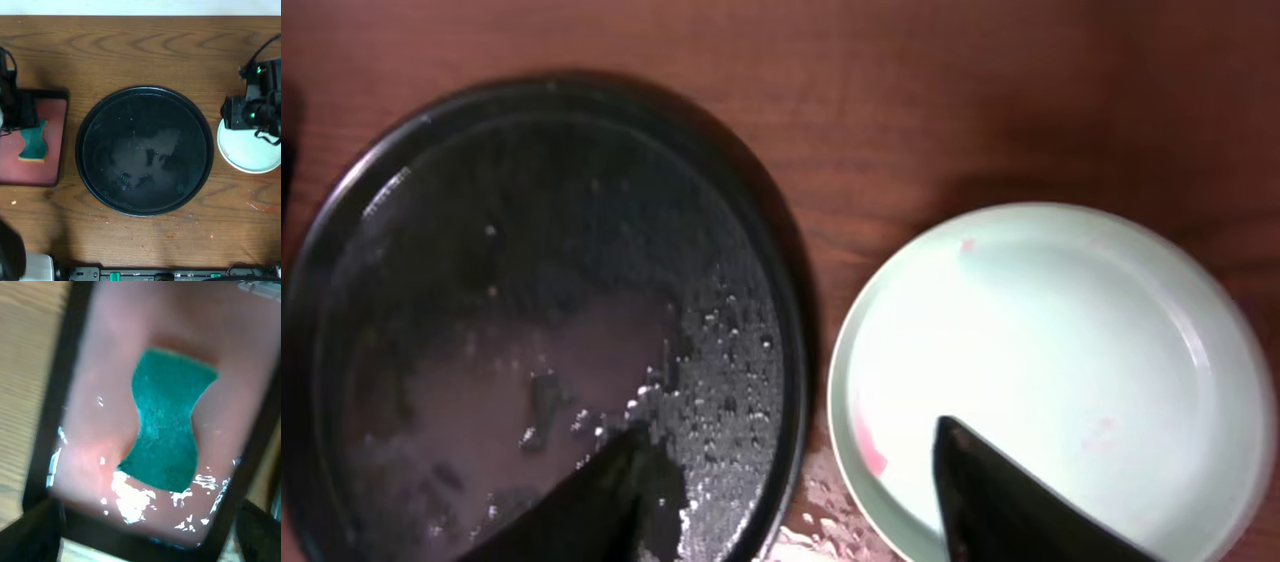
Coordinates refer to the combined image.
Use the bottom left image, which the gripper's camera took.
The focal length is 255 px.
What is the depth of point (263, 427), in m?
0.231
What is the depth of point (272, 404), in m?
0.226
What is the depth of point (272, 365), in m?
0.221
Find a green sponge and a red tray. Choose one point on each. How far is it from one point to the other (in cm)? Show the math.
Green sponge: pixel (166, 421), depth ≈ 21.4 cm
Red tray: pixel (92, 374), depth ≈ 24.1 cm
Gap in the image plane ≈ 8.2 cm
Depth gap = 24.1 - 21.4 = 2.7 cm
Distance = sqrt(gap in the image plane^2 + depth gap^2) = sqrt(8.2^2 + 2.7^2) = 8.6 cm
